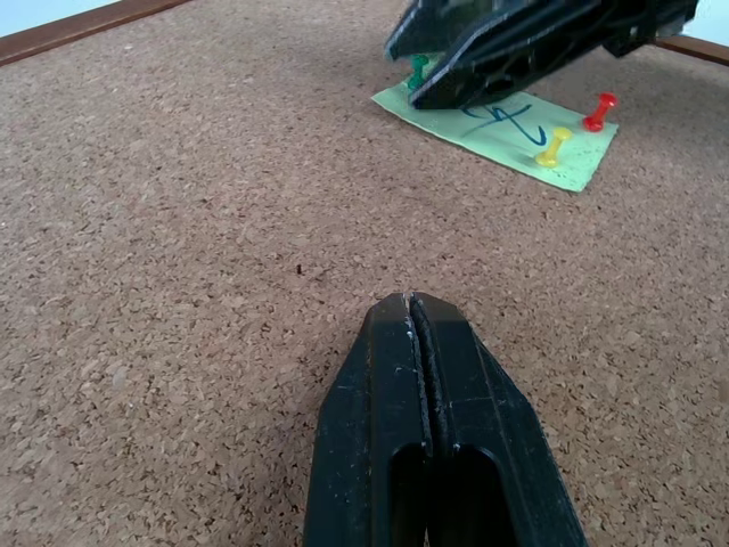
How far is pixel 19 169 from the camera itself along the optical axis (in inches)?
5.29

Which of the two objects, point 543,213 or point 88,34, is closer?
point 543,213

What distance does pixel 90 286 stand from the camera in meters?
0.110

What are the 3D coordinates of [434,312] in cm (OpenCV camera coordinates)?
(1.4, 0.8, 8.9)

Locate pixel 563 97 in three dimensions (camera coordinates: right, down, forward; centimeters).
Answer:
(8.5, -7.5, 18.7)

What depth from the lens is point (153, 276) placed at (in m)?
0.113

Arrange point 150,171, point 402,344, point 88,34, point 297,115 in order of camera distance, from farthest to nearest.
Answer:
point 88,34
point 297,115
point 150,171
point 402,344

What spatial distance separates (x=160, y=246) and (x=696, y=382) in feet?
0.453

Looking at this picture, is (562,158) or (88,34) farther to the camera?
(88,34)

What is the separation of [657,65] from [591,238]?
0.143 meters

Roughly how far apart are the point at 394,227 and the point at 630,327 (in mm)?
68

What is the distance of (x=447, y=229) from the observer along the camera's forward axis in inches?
5.18

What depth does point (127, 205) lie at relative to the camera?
0.128m

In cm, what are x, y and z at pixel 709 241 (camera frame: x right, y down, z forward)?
(10.8, -1.0, 13.7)

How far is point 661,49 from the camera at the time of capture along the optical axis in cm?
22.8

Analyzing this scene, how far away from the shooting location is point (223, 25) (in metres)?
0.207

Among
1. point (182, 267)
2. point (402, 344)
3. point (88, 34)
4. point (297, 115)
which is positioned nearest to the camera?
point (402, 344)

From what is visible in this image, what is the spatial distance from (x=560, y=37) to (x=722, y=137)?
0.090m

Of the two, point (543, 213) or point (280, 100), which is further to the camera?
point (280, 100)

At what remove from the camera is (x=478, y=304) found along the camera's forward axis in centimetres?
11.5

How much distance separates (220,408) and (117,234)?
0.197 feet

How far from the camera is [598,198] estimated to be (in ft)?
0.480

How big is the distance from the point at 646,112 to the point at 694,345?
118 millimetres
